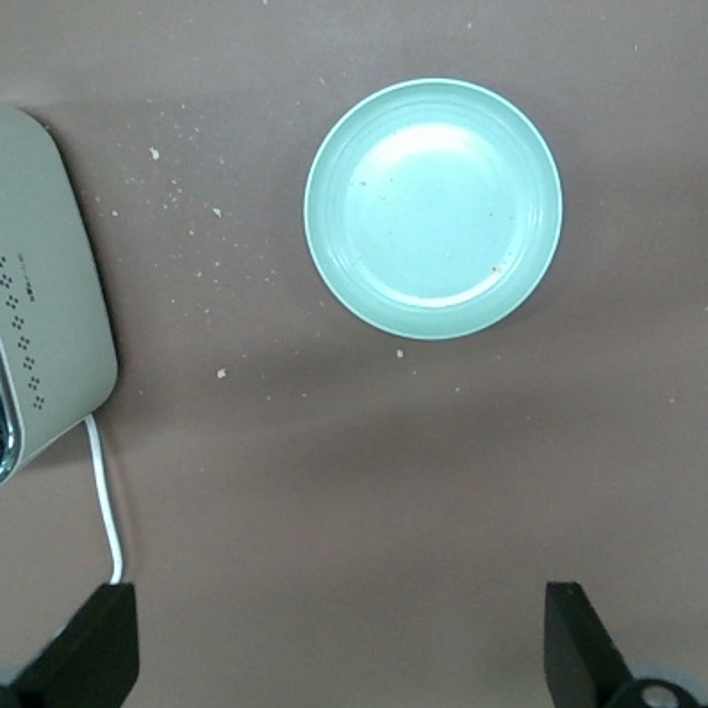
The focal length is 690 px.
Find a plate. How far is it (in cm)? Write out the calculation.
Pixel: (430, 213)
Opposite edges: (432, 79), (432, 337)
Apparent span = 337 − 79 = 258 px
Real span ≈ 19.9 cm
Depth = focal length × real span ÷ apparent span = 690 × 19.9 ÷ 258 = 53.2 cm
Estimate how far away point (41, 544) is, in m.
0.621
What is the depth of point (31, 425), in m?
0.428
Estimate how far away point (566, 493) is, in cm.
60.9
